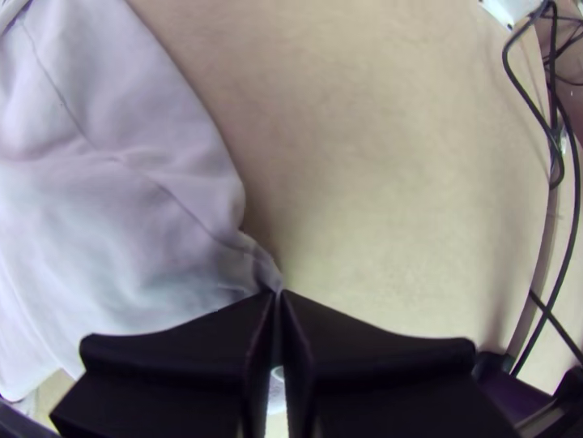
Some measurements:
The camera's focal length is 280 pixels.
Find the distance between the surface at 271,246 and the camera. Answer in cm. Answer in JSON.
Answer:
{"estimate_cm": 11.8}
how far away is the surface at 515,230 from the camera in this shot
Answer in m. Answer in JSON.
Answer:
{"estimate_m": 0.142}
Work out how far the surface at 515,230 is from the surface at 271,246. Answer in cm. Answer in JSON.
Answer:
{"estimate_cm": 15.9}
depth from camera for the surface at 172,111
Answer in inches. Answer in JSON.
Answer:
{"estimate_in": 4.0}
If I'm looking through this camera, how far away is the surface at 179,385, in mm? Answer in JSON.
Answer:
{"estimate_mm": 38}
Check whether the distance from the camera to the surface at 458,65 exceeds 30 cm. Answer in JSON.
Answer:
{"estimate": false}
